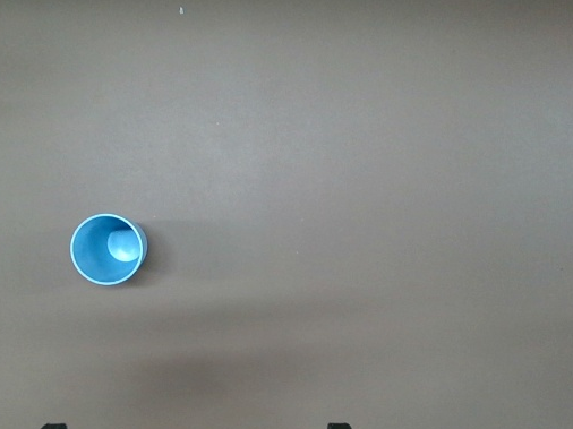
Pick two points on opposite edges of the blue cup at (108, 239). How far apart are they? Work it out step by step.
Physical span ≈ 8.6 cm
Opposite edges: (108, 214), (108, 284)
Apparent span = 284 − 214 = 70 px
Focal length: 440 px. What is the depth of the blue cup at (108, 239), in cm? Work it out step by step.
Distance = focal length × physical span ÷ apparent span = 440 × 8.6 ÷ 70 = 54.1 cm
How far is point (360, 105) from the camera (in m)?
0.565
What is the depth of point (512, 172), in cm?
58.4
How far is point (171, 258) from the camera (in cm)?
59.0
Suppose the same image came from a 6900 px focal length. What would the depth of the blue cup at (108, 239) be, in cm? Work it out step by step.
Distance = focal length × physical span ÷ apparent span = 6900 × 8.6 ÷ 70 = 847.7 cm
